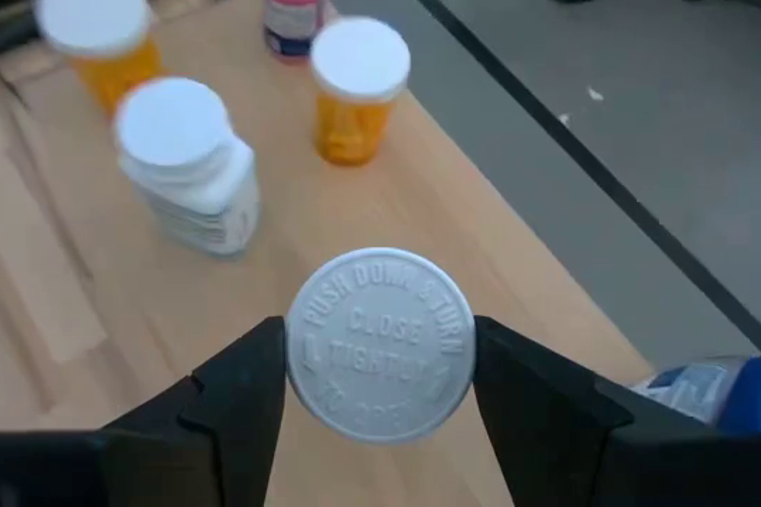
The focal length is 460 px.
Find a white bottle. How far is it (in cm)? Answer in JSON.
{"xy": [188, 161], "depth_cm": 16.1}
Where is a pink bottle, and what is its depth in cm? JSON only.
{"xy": [291, 31], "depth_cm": 26.3}
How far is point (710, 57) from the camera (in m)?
1.621
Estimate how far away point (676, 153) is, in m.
1.470
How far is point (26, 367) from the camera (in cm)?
34.6
